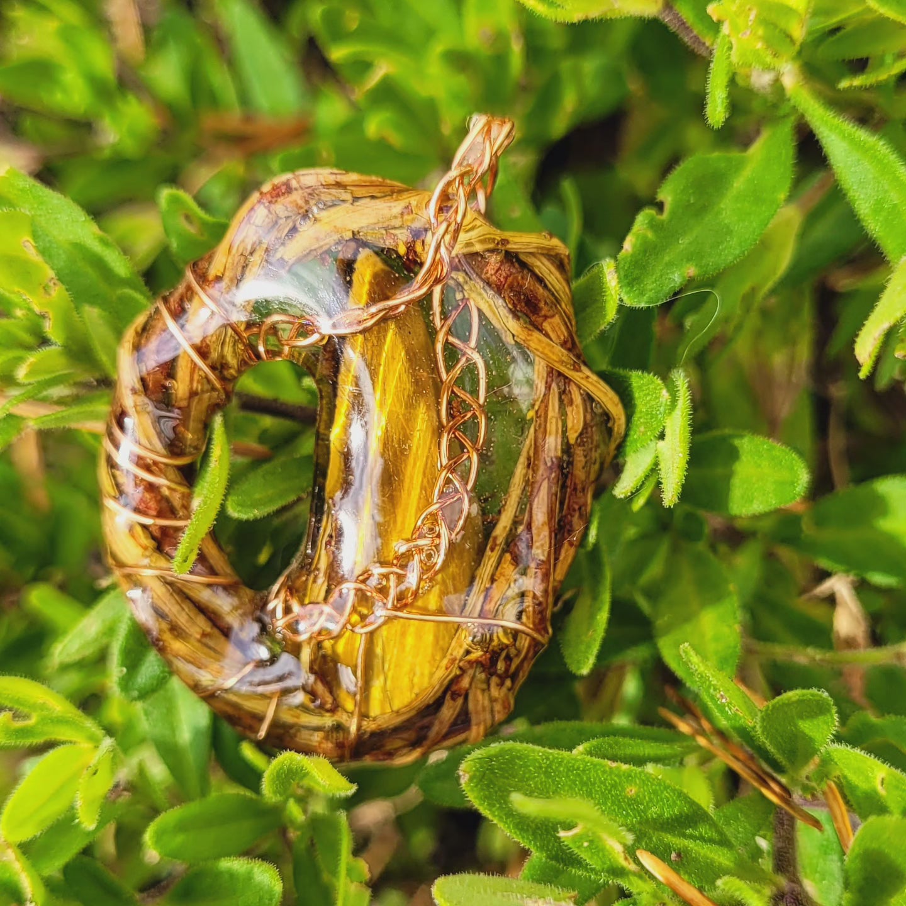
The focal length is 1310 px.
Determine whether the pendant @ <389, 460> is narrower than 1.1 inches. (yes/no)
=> no
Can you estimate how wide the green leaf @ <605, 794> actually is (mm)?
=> 8 millimeters
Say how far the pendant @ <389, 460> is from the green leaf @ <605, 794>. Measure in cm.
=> 3 centimeters
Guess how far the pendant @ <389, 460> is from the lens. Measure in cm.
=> 10 centimeters
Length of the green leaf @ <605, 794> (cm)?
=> 2 centimeters
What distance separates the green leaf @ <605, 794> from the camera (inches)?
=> 4 inches
